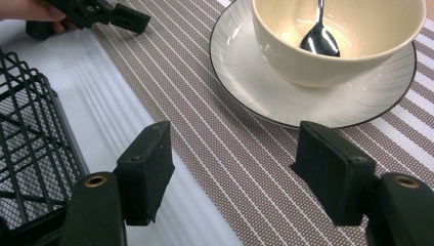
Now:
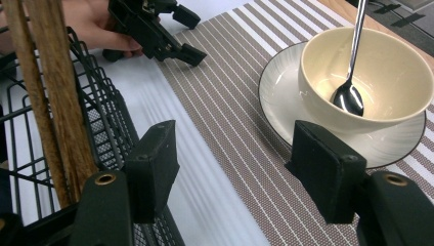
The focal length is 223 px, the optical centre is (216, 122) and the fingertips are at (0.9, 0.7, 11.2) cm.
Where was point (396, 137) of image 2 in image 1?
[380, 86]
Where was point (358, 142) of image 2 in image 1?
[338, 97]
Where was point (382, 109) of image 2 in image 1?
[362, 47]
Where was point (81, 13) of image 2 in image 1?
out of view
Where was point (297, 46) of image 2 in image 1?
out of view
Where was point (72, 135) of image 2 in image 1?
out of view
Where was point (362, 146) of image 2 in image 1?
[343, 101]
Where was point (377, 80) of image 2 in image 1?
[352, 17]
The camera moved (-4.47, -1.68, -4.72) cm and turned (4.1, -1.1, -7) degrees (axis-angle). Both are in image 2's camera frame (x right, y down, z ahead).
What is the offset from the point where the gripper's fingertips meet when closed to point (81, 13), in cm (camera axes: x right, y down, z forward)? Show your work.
In image 1: out of view, so can't triangulate
Depth ≈ 26.7 cm
Right of the camera ≈ -16.3 cm
Down from the camera ≈ -13.2 cm
From the fingertips = (right, down, depth) - fingertips = (-16.3, -13.2, 26.7) - (0.9, 0.7, 11.2) = (-17.2, -13.9, 15.5) cm
Between the fingers? no
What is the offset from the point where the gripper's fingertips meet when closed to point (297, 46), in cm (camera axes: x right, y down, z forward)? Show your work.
In image 1: out of view, so can't triangulate
Depth ≈ 29.4 cm
Right of the camera = (x - centre x) · depth / focal length = (297 - 216) · 29.4 / 223 = 10.7 cm
Down from the camera = (y - centre y) · depth / focal length = (46 - 122) · 29.4 / 223 = -10.0 cm
From the fingertips = (right, down, depth) - fingertips = (10.7, -10.0, 29.4) - (0.9, 0.7, 11.2) = (9.8, -10.7, 18.2) cm
Between the fingers? no
